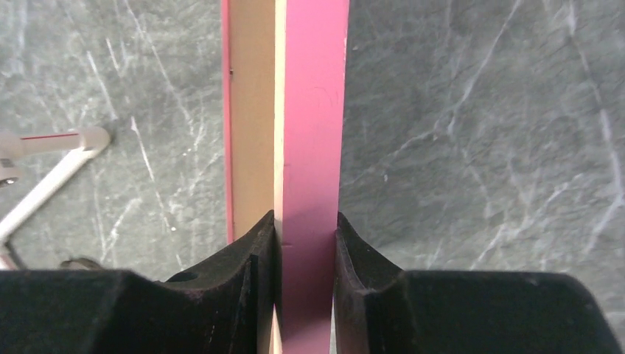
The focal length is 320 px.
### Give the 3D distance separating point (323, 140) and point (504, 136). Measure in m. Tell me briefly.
From point (323, 140) to point (504, 136) it is 0.304 m.

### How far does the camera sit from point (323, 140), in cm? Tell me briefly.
The range from the camera to point (323, 140) is 10.6 cm.

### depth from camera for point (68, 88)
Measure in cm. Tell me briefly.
The z-distance from the camera to point (68, 88) is 48.2 cm.

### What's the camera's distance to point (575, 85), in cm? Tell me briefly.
The range from the camera to point (575, 85) is 31.2 cm.

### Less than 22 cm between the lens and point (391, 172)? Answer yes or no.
No.

